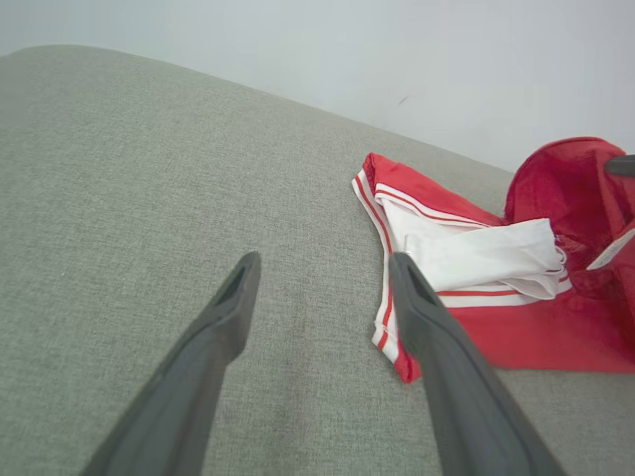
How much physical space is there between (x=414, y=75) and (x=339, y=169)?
371 mm

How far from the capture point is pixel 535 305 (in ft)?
0.73

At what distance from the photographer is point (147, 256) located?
0.581ft

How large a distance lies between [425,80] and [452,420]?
0.60m

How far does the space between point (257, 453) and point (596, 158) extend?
257 millimetres

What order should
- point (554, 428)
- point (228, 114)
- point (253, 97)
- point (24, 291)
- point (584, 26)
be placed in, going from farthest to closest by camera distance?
point (584, 26) > point (253, 97) > point (228, 114) > point (554, 428) > point (24, 291)

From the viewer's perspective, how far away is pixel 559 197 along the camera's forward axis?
0.775 ft

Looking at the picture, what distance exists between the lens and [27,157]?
0.663 feet

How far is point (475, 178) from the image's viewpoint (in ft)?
1.24

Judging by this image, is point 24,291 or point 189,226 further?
point 189,226

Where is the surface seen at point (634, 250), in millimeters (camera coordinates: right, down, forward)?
(197, 8, 193)

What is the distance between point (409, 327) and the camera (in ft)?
0.27

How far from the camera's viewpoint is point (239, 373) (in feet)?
0.51

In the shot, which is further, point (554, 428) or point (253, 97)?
point (253, 97)

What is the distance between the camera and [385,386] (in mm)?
171

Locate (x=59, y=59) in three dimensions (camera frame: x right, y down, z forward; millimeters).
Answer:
(-266, -184, 315)

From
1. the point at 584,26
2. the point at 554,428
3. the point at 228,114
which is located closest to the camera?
the point at 554,428

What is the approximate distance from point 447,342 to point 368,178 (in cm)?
19.9

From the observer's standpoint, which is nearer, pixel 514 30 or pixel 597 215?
pixel 597 215

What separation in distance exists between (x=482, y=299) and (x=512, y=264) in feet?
0.12

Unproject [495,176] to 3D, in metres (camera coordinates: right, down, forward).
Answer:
(0.228, -0.080, 0.411)

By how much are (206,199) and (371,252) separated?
0.12 m

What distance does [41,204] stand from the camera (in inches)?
7.11
